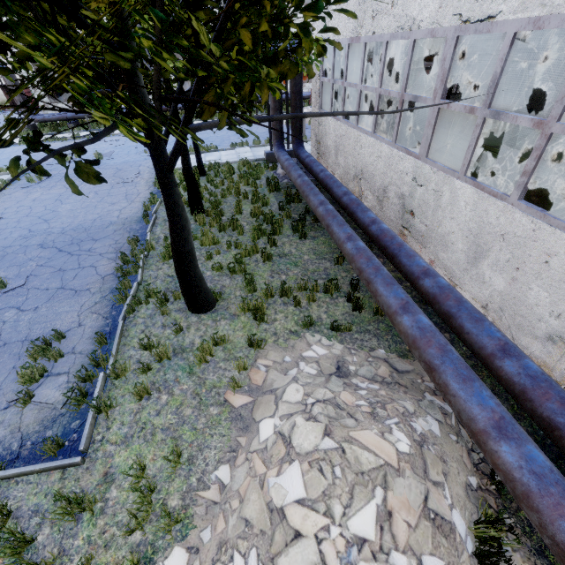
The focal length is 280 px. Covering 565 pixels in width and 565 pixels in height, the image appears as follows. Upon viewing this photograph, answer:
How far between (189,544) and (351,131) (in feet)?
38.4

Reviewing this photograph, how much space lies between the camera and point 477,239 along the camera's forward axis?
18.9 ft

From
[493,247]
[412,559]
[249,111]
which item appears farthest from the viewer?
[249,111]

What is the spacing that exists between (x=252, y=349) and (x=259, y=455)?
2335 millimetres

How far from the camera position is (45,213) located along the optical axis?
1234 centimetres

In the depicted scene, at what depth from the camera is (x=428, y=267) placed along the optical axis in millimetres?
5992

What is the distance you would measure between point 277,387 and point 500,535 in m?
3.40

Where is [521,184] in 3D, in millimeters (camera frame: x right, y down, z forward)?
(4005, -1651, 4738)

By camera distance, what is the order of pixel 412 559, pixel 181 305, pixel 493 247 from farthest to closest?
pixel 181 305
pixel 493 247
pixel 412 559

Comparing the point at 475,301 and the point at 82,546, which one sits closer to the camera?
the point at 82,546

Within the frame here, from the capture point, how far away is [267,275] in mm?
8148

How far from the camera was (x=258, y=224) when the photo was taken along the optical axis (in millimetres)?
9953

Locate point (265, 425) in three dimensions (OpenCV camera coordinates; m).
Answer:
(-0.28, 2.30, 4.56)

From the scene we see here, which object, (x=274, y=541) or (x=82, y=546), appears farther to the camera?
(x=82, y=546)

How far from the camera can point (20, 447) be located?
482cm

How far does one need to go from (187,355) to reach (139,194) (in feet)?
34.5

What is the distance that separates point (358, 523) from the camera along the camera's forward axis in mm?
3145

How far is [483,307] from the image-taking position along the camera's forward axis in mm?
5898

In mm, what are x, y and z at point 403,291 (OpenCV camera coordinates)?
(2336, 180, 5477)

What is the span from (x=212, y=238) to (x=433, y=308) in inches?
269

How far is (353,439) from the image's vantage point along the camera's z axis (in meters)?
3.73

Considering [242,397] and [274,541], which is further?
[242,397]

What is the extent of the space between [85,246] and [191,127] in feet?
26.3
